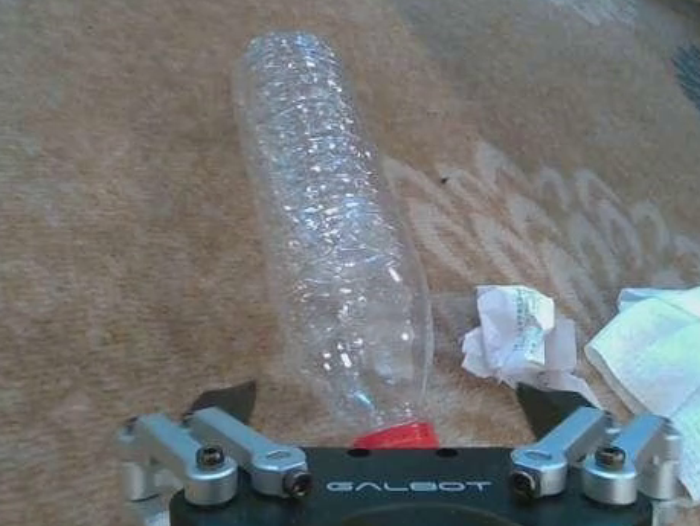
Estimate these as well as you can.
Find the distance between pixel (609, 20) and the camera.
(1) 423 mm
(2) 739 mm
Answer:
(2)
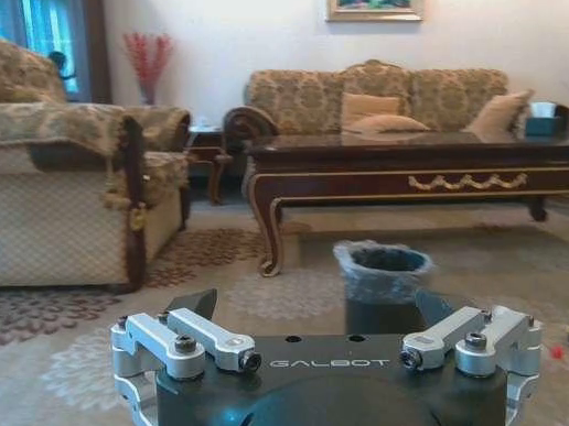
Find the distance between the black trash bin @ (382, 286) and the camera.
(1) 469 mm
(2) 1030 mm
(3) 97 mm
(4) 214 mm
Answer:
(2)
